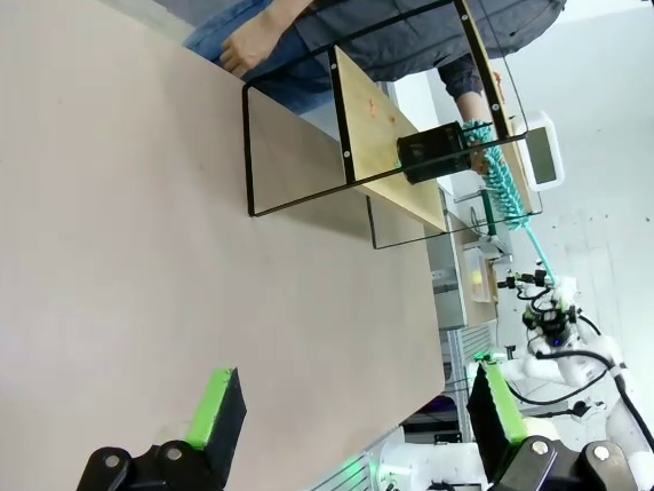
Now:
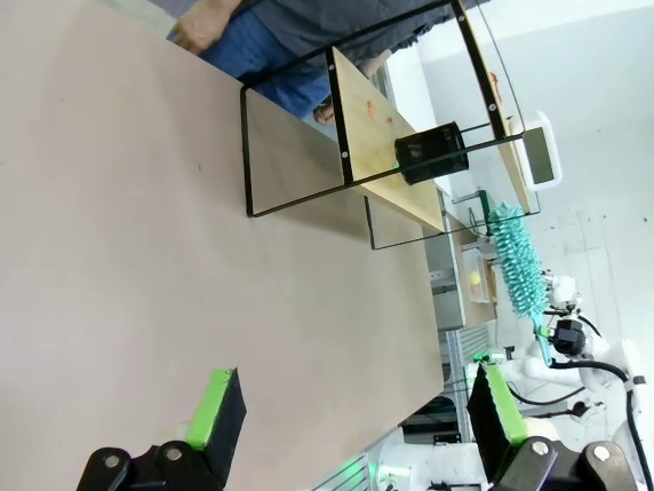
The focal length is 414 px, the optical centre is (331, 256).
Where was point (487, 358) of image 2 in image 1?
[488, 358]
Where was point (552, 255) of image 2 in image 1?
[554, 255]
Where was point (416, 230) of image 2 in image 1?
[418, 229]
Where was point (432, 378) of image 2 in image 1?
[433, 377]
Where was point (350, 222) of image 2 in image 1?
[352, 222]
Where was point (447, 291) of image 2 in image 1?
[449, 290]
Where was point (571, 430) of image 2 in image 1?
[571, 430]
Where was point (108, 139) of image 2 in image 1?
[108, 137]
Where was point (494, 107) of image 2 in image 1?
[497, 106]
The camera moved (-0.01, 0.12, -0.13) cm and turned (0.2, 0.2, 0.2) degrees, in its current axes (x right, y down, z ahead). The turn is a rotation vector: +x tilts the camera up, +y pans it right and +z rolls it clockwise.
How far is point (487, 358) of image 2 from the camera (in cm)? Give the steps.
In image 1: (488, 358)
Lens distortion: too large to triangulate
Depth ≈ 232.0 cm
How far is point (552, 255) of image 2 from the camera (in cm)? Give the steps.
In image 1: (554, 255)
Lens distortion: too large to triangulate
Depth ≈ 322.3 cm
